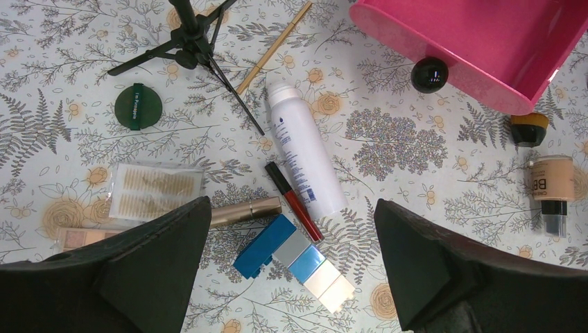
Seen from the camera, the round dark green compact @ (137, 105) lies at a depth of 33 centimeters.
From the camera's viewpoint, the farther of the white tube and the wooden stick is the wooden stick.
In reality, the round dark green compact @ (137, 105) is 5 centimeters wide.
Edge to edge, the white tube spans 4 centimeters.
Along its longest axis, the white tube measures 15 centimeters.
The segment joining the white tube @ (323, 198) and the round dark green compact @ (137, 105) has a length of 23 centimeters.
